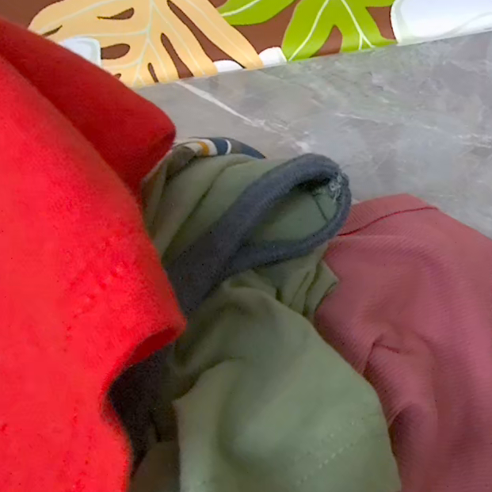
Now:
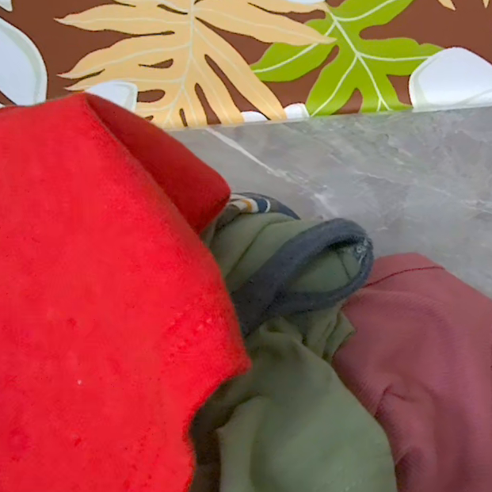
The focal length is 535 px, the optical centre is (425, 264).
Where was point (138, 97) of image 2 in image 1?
[102, 53]
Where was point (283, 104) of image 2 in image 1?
[257, 49]
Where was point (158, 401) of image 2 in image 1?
[68, 375]
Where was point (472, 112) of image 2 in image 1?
[461, 40]
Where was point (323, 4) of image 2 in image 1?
out of view
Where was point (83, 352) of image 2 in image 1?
out of view
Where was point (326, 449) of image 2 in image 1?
[307, 413]
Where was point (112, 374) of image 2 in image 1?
[30, 346]
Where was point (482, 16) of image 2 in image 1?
out of view
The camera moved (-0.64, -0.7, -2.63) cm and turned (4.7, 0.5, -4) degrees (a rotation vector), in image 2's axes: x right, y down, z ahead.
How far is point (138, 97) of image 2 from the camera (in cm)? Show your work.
In image 1: (102, 53)
Lens distortion: small, but non-square pixels can throw off triangulation
Depth ≈ 54.6 cm
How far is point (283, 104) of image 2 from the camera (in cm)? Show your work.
In image 1: (257, 49)
Lens distortion: small, but non-square pixels can throw off triangulation
Depth ≈ 55.3 cm
